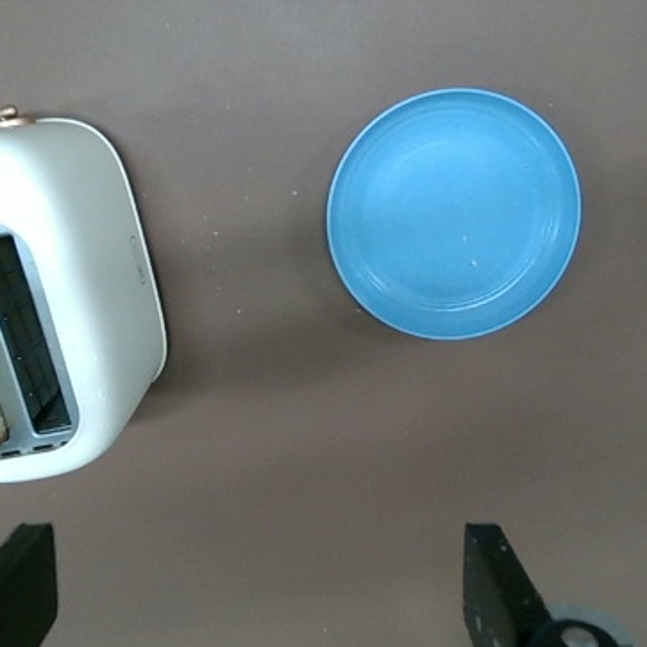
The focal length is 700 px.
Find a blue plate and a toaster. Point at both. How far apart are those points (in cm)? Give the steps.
Blue plate: pixel (453, 201), depth ≈ 55.1 cm
Toaster: pixel (24, 197), depth ≈ 40.1 cm
Gap in the image plane ≈ 28.1 cm
Depth gap = 55.1 - 40.1 = 15.0 cm
Total distance = √(gap in the image plane² + depth gap²) = √(28.1² + 15.0²) = 31.9 cm
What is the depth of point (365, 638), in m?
0.668
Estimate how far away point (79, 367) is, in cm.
42.6
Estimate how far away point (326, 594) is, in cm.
65.5
